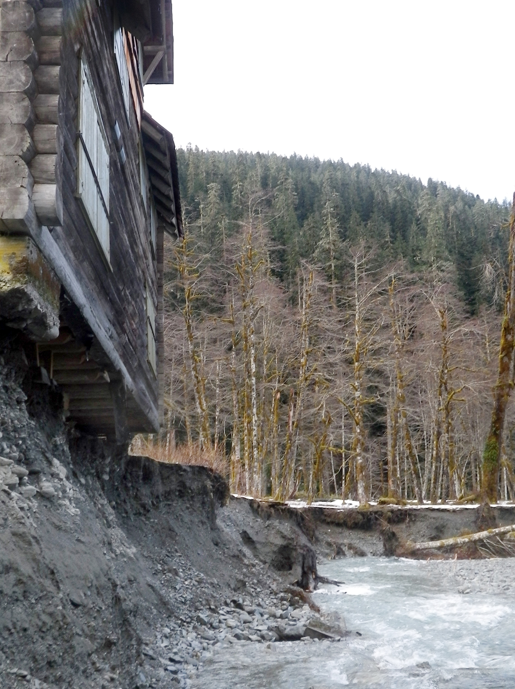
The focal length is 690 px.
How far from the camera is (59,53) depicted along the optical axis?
5069 millimetres

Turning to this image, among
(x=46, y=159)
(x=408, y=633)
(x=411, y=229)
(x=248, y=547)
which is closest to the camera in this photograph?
(x=46, y=159)

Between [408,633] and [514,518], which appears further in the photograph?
[514,518]

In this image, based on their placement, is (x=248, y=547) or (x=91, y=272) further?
(x=248, y=547)

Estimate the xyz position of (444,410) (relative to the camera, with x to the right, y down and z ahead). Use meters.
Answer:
(7.59, 2.67, 28.00)

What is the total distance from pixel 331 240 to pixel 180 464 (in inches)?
1414

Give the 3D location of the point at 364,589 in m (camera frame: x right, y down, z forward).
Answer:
(2.20, 5.05, 14.16)

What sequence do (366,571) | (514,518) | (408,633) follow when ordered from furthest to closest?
(514,518)
(366,571)
(408,633)

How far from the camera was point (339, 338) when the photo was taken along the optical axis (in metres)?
33.6

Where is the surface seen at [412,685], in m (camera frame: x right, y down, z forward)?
(1.49, 3.30, 6.66)

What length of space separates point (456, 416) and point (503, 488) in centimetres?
1067

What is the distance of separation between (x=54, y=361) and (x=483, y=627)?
706cm

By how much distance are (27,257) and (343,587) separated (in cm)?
1212

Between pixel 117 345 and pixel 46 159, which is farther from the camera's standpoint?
pixel 117 345

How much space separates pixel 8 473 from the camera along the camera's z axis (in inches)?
192

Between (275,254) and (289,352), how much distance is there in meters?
25.1

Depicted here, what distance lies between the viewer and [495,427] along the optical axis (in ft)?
69.7

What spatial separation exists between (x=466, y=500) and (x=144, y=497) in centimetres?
1805

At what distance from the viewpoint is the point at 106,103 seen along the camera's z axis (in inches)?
299

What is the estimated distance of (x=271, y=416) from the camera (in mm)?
29078

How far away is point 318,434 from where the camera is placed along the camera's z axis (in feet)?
105

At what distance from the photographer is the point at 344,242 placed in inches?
2034

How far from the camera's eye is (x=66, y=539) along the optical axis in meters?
5.41
